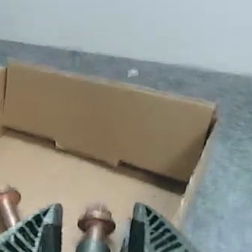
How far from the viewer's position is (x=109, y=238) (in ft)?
0.606

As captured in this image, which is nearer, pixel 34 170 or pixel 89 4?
pixel 34 170

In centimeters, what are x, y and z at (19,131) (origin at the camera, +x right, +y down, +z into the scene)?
(-8.2, 0.4, 25.9)

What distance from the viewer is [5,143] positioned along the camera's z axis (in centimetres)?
24.8

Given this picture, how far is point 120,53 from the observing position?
1.218 ft

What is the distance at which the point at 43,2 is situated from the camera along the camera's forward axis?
36.8cm

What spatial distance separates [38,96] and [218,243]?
147 mm

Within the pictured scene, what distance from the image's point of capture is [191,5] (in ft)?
1.058

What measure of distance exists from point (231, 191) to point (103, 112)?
94mm

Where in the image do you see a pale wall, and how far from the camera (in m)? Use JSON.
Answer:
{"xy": [142, 10], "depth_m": 0.338}

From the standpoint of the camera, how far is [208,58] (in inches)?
13.55

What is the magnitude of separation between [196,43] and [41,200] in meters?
0.218

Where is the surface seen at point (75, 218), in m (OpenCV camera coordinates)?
(-0.029, 0.054, 0.195)

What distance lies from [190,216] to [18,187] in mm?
108

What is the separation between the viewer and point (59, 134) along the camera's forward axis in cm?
23.8

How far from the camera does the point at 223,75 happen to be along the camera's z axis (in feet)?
1.112

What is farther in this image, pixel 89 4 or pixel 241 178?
pixel 89 4

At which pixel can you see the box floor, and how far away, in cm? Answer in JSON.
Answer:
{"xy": [38, 171], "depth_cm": 22.5}

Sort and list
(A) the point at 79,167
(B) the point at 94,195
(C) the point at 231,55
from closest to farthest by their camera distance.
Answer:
1. (B) the point at 94,195
2. (A) the point at 79,167
3. (C) the point at 231,55
